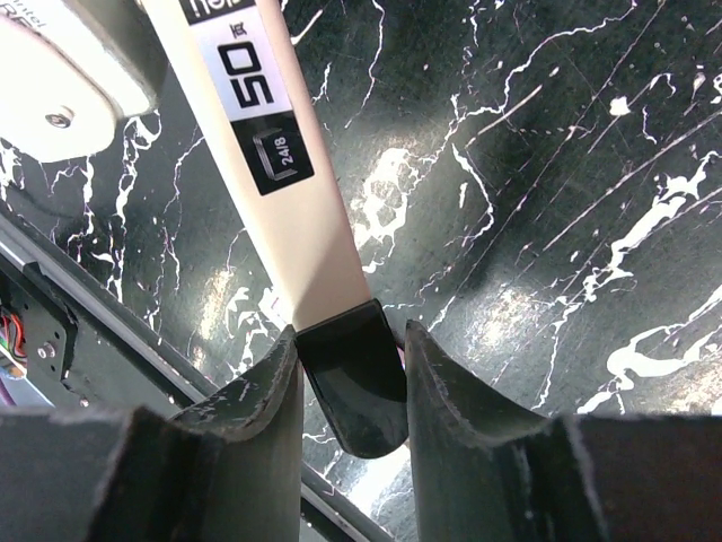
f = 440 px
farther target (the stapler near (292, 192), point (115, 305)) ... point (115, 305)
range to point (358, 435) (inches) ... 5.3
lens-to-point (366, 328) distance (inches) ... 5.1
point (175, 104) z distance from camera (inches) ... 9.7
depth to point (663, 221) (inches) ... 6.4
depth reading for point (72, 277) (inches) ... 13.5
